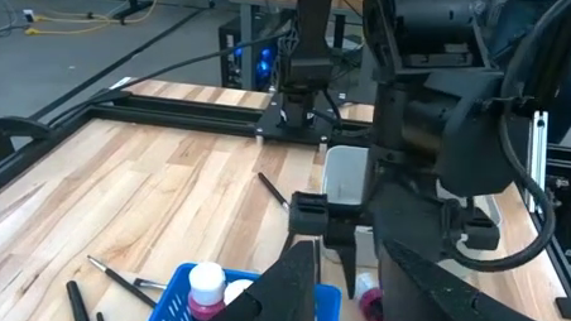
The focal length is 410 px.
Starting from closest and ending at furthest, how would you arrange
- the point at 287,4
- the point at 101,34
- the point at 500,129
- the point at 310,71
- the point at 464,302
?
the point at 464,302, the point at 500,129, the point at 310,71, the point at 287,4, the point at 101,34

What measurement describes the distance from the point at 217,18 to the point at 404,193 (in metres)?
4.588

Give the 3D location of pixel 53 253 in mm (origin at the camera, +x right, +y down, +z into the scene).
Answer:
(-262, 106, 475)

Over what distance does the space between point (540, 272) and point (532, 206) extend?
13.5 cm

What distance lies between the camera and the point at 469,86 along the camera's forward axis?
24.3 centimetres

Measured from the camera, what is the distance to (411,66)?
28.2 cm

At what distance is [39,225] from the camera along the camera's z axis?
51.4cm

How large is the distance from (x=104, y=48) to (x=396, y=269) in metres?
4.095

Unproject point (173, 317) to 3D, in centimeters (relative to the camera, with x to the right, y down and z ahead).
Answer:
(-9.8, 13.9, 36.0)

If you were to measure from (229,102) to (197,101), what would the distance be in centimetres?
6.1

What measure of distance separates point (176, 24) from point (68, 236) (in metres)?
4.075

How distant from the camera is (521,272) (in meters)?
0.460

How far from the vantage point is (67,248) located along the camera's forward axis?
0.481 m

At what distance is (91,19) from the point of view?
4.258m

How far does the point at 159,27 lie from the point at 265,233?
422.2cm

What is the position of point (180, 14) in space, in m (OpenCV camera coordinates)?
(-1.128, -1.573, 4.618)

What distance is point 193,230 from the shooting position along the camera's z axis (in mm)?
513

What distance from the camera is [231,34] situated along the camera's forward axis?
2.543 metres

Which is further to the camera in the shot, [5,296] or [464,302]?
[5,296]

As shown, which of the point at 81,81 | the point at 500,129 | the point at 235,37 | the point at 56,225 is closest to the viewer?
the point at 500,129

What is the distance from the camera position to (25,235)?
0.499 meters

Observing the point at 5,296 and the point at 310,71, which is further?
the point at 310,71

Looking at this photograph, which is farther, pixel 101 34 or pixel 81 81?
pixel 101 34
